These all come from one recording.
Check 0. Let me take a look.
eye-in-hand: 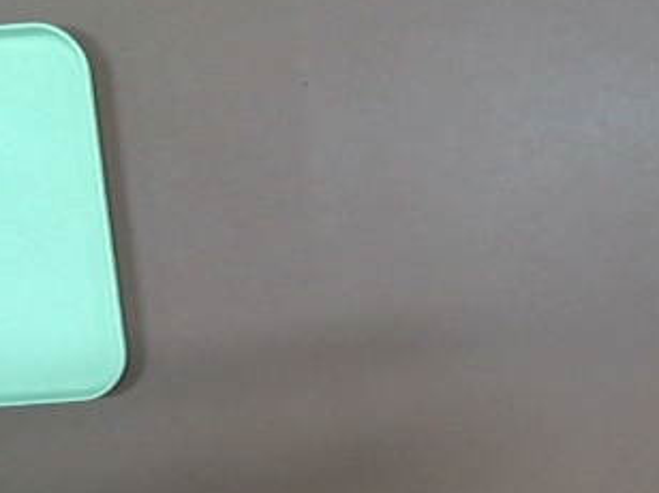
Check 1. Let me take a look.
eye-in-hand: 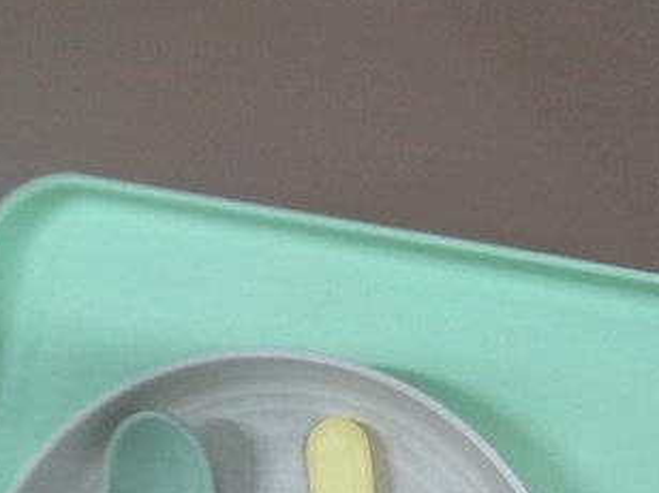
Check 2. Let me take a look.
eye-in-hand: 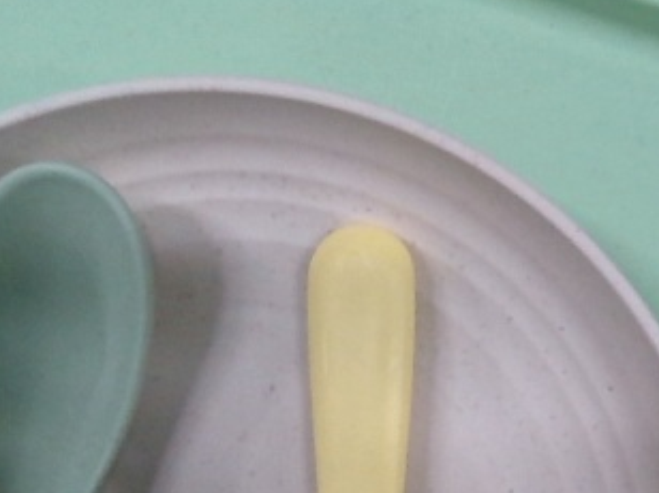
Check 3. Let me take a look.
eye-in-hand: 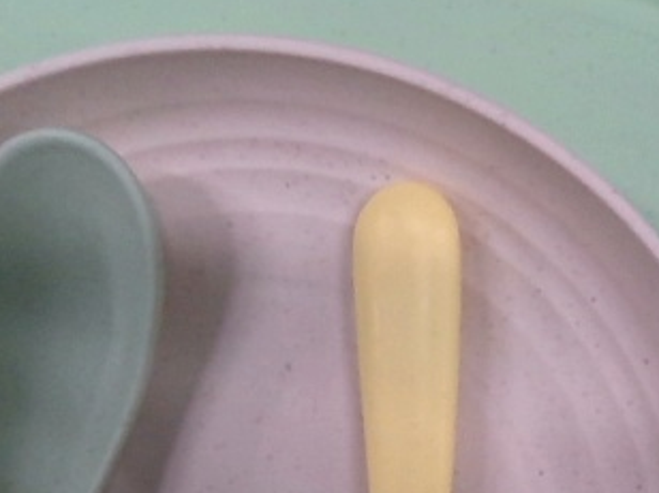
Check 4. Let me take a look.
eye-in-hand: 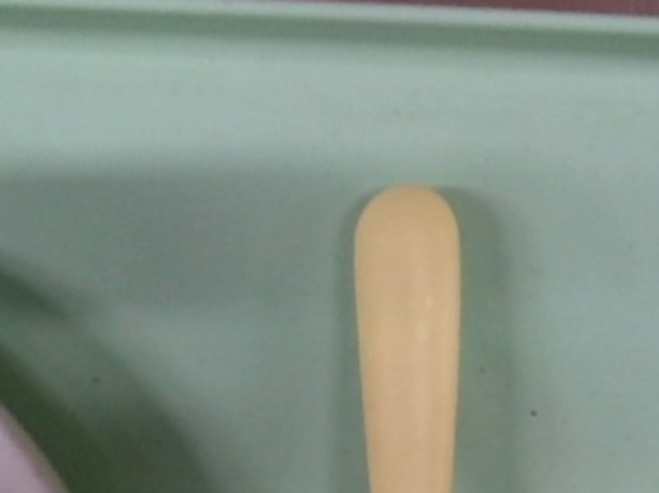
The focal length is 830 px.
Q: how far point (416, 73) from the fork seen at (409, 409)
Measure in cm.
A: About 7 centimeters apart.
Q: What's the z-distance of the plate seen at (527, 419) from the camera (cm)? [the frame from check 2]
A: The depth is 17 centimeters.
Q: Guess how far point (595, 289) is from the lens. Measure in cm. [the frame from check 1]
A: Depth: 26 centimeters.
